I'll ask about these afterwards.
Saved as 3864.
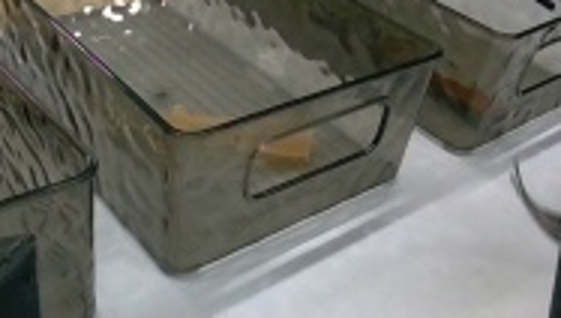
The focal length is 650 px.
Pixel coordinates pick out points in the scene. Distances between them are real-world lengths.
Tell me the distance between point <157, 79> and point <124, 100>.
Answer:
Around 153 mm, point to point.
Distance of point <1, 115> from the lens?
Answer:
Close to 275 mm.
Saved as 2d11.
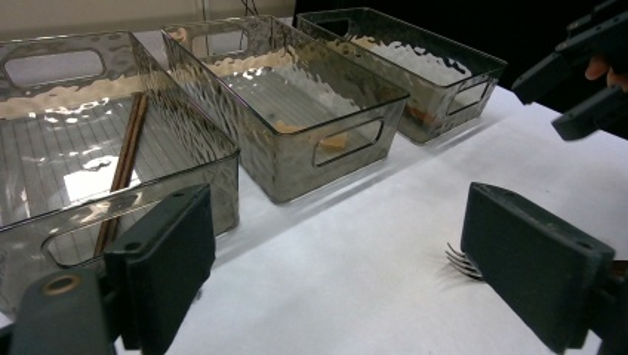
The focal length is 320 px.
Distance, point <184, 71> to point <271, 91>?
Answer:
My estimate is 121 mm.
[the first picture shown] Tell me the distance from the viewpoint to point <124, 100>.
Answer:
Approximately 258 mm.
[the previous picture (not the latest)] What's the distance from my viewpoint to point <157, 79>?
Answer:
408 mm.
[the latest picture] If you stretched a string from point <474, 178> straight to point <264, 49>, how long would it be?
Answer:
They're about 338 mm apart.
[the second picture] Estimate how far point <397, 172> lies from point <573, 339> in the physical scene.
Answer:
~280 mm
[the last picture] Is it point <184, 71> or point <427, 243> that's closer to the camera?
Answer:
The nearer one is point <427, 243>.
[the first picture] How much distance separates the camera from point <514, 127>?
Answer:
Roughly 418 mm.
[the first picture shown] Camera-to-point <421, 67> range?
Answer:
Its depth is about 308 mm.
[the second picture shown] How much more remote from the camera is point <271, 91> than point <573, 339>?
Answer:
Point <271, 91> sits 375 mm further back.
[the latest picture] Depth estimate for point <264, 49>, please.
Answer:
Point <264, 49> sits about 475 mm away.
